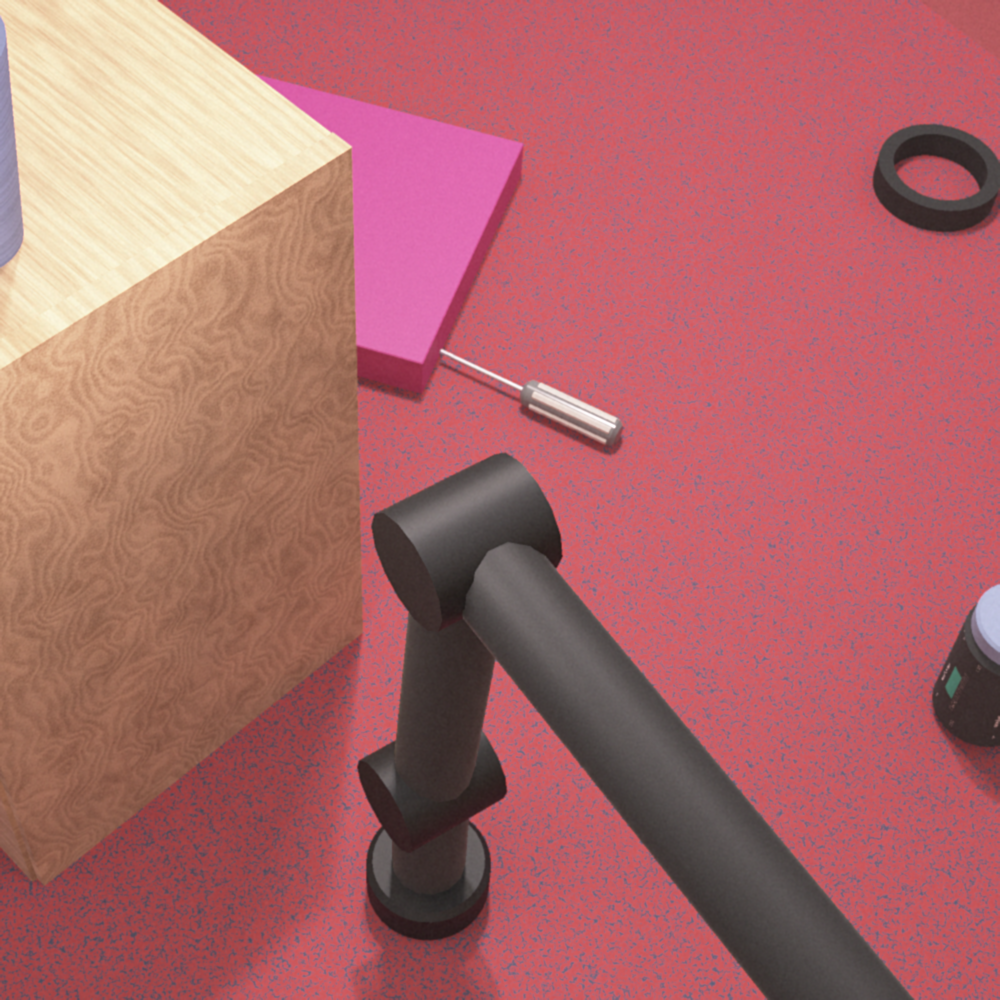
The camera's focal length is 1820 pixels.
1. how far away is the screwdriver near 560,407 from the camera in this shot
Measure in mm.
Approximately 1305 millimetres.
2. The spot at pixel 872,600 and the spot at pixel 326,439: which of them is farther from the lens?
It's the spot at pixel 872,600.
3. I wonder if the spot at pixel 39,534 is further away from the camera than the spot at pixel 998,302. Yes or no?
No
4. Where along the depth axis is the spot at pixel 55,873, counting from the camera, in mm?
Somewhere near 1094 millimetres.
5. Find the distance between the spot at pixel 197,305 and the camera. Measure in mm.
I'd estimate 846 millimetres.
